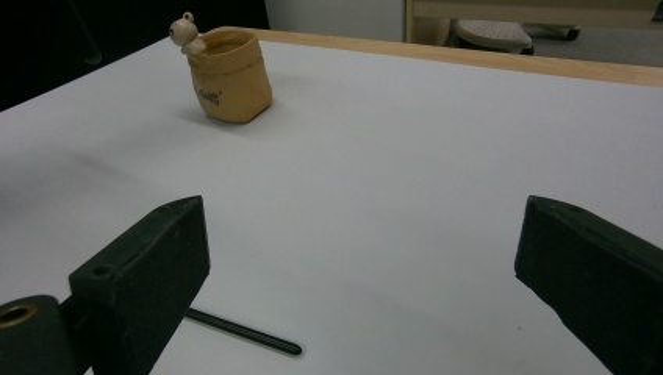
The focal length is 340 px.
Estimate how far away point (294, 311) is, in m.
0.20
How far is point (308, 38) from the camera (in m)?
0.59
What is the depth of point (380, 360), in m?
0.17
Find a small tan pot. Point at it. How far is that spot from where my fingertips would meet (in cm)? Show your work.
Where the fingertips would meet: at (357, 207), depth ≈ 11.2 cm
Small tan pot: at (229, 74), depth ≈ 33.0 cm
Ahead = object depth - fingertip depth = 33.0 - 11.2 = 21.8 cm
Right of the fingertips ≈ -10.8 cm
Down from the fingertips ≈ -11.7 cm
Distance = √(ahead² + right² + down²) = √(21.8² + (-10.8)² + (-11.7)²) = 27.0 cm
